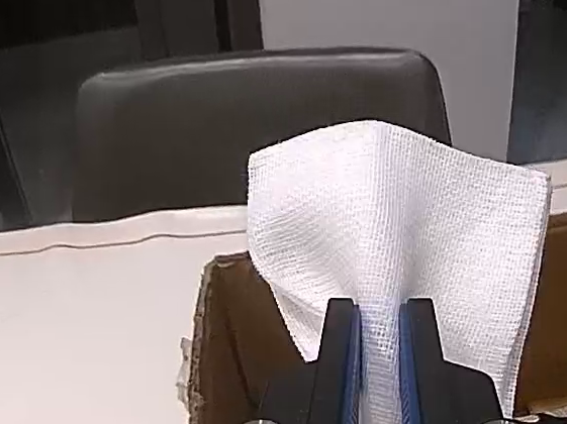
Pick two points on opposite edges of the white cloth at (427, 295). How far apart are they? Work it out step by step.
Real size ≈ 6.7 cm
Endpoints: (255, 265), (530, 313)
Size in the image = √((530 - 255)² + (313 - 265)²) = 279 px
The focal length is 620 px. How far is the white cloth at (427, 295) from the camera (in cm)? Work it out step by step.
Depth = focal length × real size / size in the image = 620 × 6.7 / 279 = 14.9 cm
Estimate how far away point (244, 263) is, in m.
0.258
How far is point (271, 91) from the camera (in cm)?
56.8
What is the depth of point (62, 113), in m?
2.310
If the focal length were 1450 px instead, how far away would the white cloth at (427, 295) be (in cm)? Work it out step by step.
Depth = focal length × real size / size in the image = 1450 × 6.7 / 279 = 34.8 cm
